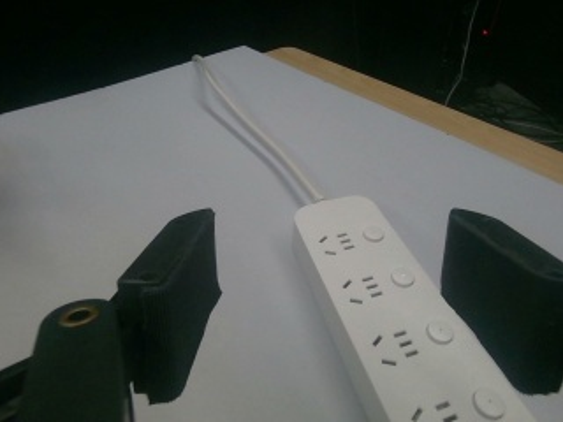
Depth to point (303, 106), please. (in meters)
The estimated depth of point (303, 106) from the camera is 0.475 m.
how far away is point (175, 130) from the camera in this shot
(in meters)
Looking through the camera, point (175, 130) is about 0.443 m away.
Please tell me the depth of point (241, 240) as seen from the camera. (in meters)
The distance between the lens and point (241, 240) is 0.313 m.
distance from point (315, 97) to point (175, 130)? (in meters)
The segment joining point (315, 97) and point (175, 130) has a length of 0.182 m.
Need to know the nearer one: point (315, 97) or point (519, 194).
In the comparison between point (315, 97) and point (519, 194), the closer to the camera is point (519, 194).
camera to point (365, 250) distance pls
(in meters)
In camera coordinates, point (365, 250) has a depth of 0.259 m.
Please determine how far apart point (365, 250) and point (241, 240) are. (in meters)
Measured point to point, point (365, 250) and point (241, 240) are 0.104 m apart.
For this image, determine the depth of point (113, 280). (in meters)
The range from the camera to point (113, 280) is 0.285 m.
